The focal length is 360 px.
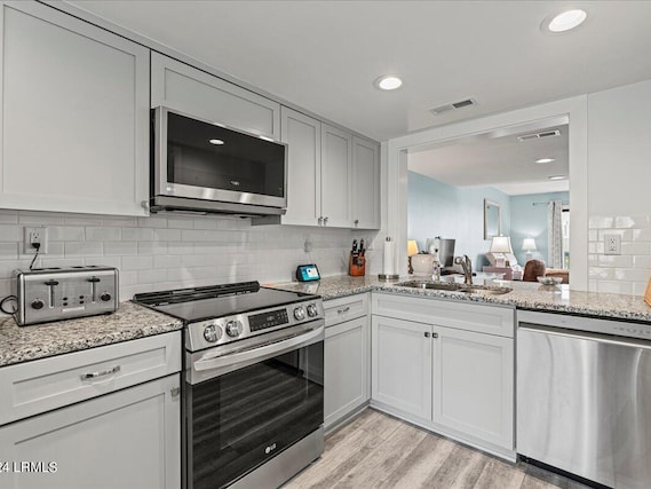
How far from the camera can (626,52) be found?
176 centimetres

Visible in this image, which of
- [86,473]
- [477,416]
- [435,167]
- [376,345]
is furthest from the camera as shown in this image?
[435,167]

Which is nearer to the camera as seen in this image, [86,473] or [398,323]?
[86,473]

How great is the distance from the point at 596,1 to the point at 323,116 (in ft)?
5.60

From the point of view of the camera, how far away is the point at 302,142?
2.58 m

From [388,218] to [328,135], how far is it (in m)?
0.98

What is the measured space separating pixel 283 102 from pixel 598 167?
207cm

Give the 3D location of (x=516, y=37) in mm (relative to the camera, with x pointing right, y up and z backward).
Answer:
(891, 965, -1648)

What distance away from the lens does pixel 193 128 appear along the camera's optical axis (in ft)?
5.97

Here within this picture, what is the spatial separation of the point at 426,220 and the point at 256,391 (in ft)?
15.6

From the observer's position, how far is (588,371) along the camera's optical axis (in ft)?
5.73

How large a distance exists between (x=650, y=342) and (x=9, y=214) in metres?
2.93

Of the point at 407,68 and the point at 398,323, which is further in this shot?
the point at 398,323

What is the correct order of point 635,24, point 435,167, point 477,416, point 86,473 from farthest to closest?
point 435,167
point 477,416
point 635,24
point 86,473

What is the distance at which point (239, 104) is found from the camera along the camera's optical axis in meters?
2.14

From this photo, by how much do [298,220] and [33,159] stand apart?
1.47 m

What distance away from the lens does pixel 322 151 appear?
108 inches

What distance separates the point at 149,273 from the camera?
80.1 inches

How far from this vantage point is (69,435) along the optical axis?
1222 mm

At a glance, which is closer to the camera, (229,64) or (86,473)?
(86,473)

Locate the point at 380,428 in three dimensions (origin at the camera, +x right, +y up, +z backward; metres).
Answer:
(0.37, -1.24, -2.41)

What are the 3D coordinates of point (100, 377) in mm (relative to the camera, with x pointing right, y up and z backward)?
(-796, -469, -1282)

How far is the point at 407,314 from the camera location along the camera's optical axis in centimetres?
244
